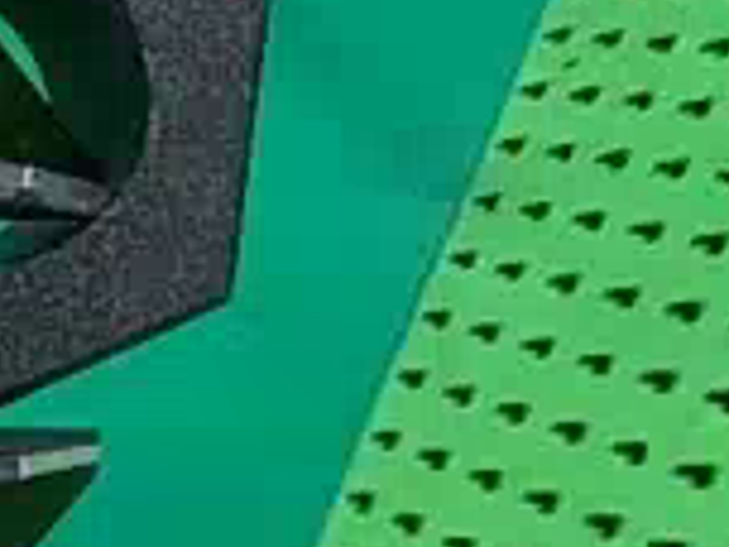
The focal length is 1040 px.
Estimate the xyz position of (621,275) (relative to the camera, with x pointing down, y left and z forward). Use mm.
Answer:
(2, -179, 708)

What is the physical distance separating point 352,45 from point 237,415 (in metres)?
0.27

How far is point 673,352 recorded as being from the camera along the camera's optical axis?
0.66m

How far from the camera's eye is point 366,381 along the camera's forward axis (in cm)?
80.2

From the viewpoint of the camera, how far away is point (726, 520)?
59.1cm

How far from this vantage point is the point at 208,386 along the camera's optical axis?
0.72 metres

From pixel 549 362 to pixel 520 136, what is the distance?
200mm

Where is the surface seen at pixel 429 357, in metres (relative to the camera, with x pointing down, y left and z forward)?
(0.065, -0.051, 0.795)

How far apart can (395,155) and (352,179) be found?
0.04 m

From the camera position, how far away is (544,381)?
71.5 cm

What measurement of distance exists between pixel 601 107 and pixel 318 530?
38.6 cm

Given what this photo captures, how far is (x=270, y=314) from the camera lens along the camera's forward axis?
2.418 feet

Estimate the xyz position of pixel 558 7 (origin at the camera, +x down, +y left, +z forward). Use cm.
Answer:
(-21.9, -16.1, 85.0)

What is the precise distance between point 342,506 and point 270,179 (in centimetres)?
25.6

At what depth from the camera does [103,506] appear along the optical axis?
690mm

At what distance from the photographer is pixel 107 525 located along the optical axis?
0.69 metres

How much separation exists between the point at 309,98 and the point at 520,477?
297 mm

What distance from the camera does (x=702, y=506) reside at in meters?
0.60
